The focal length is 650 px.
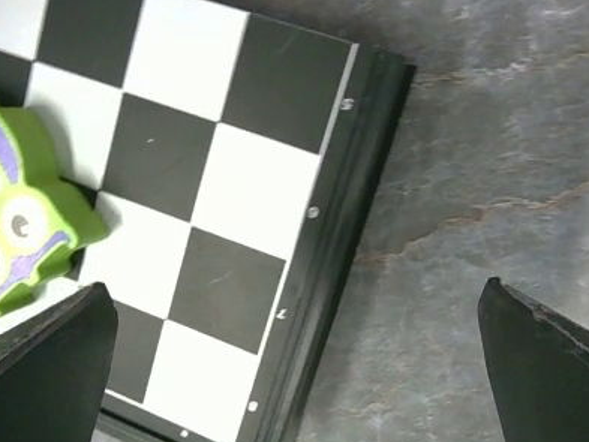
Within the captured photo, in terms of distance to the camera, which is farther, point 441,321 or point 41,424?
point 441,321

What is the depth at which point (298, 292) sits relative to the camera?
21.1 centimetres

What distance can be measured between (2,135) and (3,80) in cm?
2.9

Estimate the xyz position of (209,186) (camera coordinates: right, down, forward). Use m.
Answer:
(-0.028, -0.011, 0.214)

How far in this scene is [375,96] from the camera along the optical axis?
19.6cm

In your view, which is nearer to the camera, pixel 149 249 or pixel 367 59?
pixel 367 59

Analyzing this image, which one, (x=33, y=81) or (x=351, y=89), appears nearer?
(x=351, y=89)

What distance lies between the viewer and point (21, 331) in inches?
4.40

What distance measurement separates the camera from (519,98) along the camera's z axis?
0.219m

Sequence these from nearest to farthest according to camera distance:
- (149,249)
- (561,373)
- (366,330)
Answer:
(561,373)
(149,249)
(366,330)

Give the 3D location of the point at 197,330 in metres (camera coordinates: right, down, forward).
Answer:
(-0.033, 0.037, 0.223)

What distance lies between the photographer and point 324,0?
9.13 inches

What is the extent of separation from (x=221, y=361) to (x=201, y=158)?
70 millimetres

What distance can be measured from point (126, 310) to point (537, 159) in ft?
0.498

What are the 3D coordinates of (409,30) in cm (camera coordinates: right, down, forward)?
(4.0, -6.6, 22.5)

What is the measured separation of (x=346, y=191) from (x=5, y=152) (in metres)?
0.112

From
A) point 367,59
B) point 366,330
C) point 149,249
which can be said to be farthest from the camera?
point 366,330

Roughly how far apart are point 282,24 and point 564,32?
94mm

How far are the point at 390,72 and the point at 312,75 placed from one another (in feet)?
0.078

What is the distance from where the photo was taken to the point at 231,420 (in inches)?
8.82

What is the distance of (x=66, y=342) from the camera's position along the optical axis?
0.119m

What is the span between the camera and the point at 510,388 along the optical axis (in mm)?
128

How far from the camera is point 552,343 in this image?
4.18 inches
